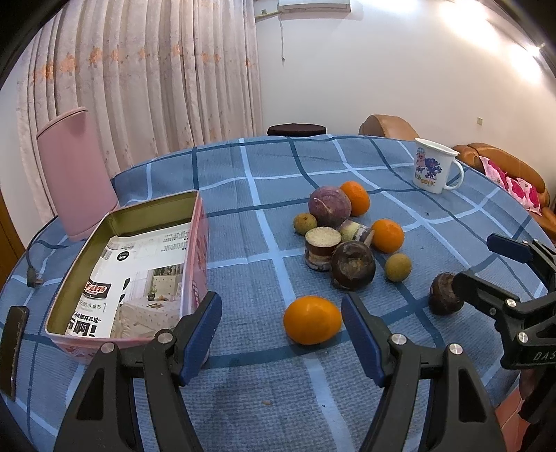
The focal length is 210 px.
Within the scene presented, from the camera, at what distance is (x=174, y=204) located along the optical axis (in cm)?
25.0

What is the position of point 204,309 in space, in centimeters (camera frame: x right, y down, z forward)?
(-3.7, 3.4, 9.5)

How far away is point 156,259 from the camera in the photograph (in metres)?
0.216

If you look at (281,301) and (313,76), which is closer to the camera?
(281,301)

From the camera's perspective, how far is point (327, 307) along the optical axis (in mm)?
132

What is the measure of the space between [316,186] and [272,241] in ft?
0.541

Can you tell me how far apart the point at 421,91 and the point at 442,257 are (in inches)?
106.90

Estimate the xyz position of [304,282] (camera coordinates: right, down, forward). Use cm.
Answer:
(2.2, 3.8, 18.9)

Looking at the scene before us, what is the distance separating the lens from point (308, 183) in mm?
363

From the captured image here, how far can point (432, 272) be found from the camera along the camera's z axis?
7.28 inches

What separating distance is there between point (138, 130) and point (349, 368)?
52.86 inches

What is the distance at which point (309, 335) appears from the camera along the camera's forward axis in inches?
4.98

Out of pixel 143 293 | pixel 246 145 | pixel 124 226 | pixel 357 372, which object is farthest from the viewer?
pixel 246 145

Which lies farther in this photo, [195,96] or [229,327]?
[195,96]

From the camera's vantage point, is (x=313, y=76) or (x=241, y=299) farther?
(x=313, y=76)

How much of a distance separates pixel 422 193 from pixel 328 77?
2387 mm

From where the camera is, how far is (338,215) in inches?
9.00

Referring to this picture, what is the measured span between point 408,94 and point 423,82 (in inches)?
10.99

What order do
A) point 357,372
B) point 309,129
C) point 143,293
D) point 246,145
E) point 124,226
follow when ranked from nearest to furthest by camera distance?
point 357,372, point 143,293, point 124,226, point 246,145, point 309,129

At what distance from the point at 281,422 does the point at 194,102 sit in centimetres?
165.6

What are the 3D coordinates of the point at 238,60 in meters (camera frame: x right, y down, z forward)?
(-0.416, -1.803, 1.562)

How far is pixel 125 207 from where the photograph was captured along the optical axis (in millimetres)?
232

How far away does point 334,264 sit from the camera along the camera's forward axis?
172 mm
